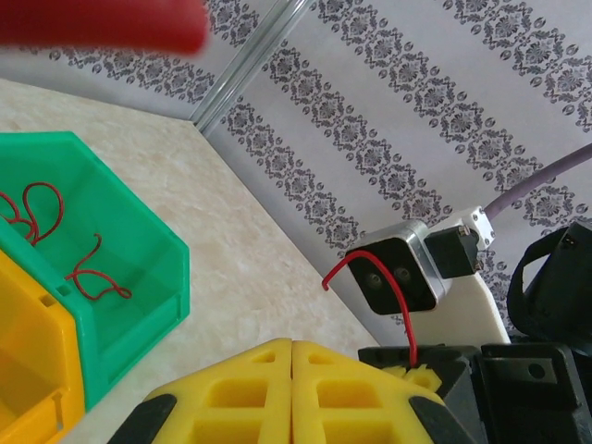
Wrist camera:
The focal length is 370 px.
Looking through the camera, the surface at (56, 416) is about 0.19 m away.
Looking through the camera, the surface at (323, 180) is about 0.67 m away.
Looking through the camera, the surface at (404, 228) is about 0.17 m away.
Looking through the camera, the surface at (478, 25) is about 0.55 m away.
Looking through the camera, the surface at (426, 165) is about 0.60 m away.
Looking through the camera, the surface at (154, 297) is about 0.31 m away.
